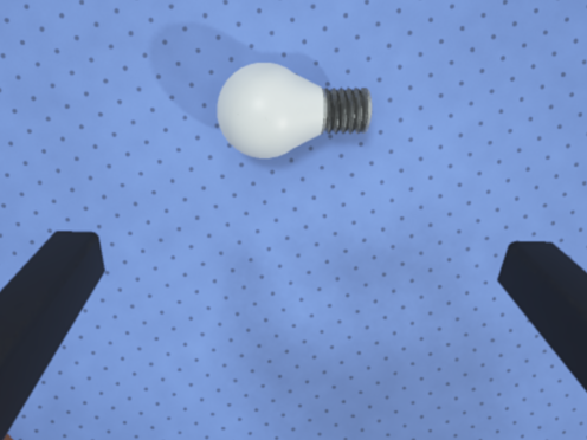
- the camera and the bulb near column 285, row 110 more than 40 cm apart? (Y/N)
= N
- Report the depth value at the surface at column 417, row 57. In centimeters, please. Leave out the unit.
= 25.8
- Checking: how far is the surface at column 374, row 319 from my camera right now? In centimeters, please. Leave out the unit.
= 29.8
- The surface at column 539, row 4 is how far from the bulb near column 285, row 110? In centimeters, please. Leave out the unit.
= 17.4
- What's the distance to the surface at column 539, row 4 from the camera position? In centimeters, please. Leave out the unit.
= 25.8
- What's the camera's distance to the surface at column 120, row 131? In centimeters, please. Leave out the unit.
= 25.0
